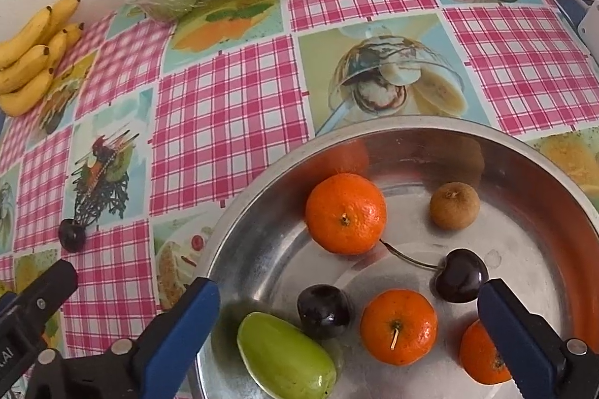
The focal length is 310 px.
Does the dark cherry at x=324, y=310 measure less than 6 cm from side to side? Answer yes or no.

yes

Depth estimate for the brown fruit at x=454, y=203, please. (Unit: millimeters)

around 152 mm

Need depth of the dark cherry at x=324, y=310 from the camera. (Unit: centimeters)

around 13.8 cm

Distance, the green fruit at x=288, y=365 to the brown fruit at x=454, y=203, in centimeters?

around 11.2 cm

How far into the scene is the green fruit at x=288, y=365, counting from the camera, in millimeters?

around 123 mm

